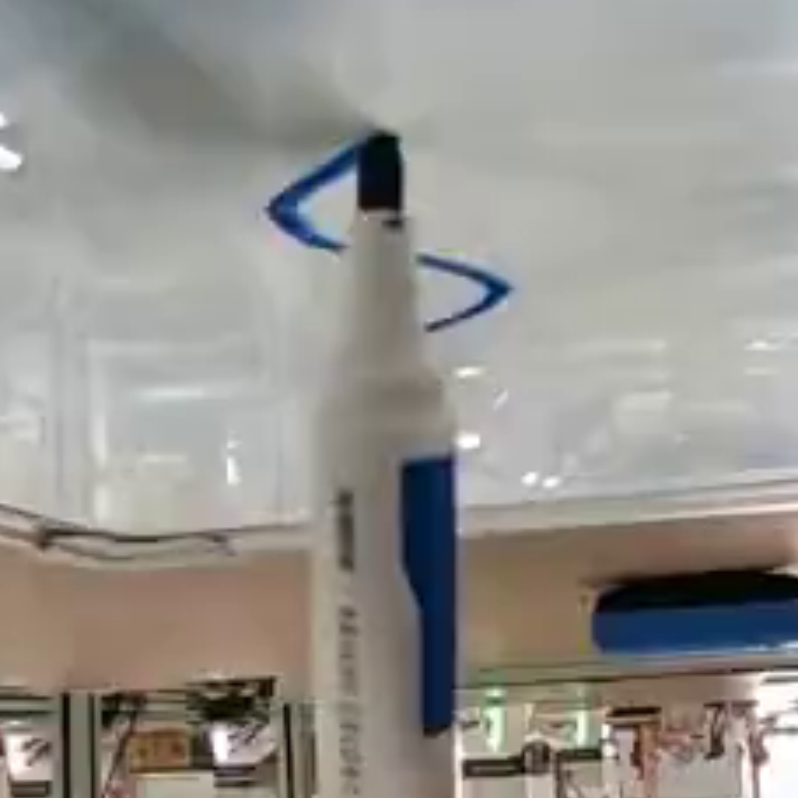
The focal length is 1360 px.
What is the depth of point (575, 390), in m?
0.237
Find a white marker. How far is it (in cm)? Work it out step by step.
Pixel: (383, 572)
Endpoints: (321, 762), (454, 764)
Size in the image = √((454 - 321)² + (764 - 762)²) = 133 px
Actual size ≈ 1.3 cm
Depth = focal length · actual size / size in the image = 1360 · 1.3 / 133 = 13.3 cm
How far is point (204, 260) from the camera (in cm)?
16.3
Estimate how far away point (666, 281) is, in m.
0.181
